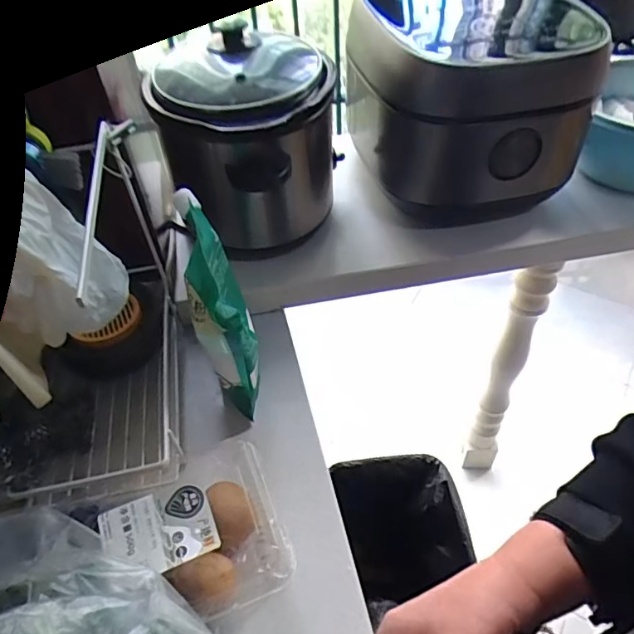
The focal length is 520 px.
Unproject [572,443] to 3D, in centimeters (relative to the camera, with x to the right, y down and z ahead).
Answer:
(68.8, 34.1, 139.3)

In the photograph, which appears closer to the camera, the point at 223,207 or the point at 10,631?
the point at 10,631

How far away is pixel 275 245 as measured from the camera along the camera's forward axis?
2.019 ft

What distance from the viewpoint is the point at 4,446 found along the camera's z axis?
41.1cm

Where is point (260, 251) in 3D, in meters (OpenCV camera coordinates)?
(-0.067, -0.079, 0.616)

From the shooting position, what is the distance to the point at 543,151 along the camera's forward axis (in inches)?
22.79

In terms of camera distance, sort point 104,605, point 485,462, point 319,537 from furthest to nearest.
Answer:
point 485,462 → point 319,537 → point 104,605

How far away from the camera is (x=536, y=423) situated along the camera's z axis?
145.4cm

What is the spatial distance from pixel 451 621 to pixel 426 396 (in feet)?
3.489

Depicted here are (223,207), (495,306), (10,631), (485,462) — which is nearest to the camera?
(10,631)

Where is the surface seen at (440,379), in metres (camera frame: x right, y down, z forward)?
(0.315, 0.160, 1.318)

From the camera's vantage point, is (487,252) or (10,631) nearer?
(10,631)

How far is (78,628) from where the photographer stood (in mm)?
279

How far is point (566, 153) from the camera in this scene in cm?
59.8

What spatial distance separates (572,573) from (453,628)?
0.255 feet

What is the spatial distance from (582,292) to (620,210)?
1.167m

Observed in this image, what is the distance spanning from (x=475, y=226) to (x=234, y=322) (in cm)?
37.7

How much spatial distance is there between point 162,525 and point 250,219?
1.110 feet

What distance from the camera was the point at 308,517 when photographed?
0.456 meters

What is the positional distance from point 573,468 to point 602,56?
3.729ft

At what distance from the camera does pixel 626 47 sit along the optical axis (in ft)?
4.877

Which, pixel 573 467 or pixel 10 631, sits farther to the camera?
pixel 573 467

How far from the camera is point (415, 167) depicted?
592 mm
